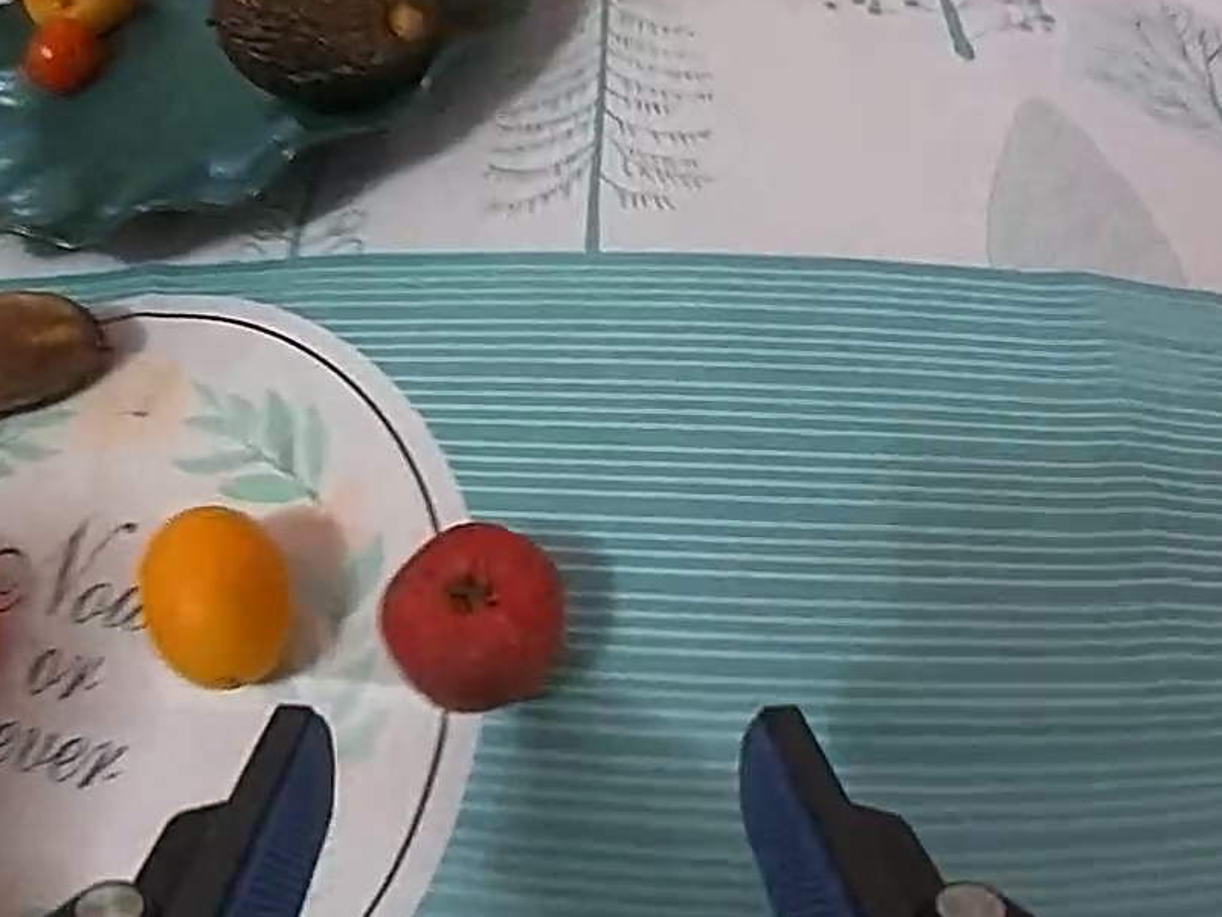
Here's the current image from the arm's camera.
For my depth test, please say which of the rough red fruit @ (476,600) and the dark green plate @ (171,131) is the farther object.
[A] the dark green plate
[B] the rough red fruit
A
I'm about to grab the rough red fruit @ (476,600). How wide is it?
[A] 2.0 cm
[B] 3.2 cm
B
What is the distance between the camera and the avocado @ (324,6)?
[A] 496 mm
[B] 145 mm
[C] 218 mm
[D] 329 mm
C
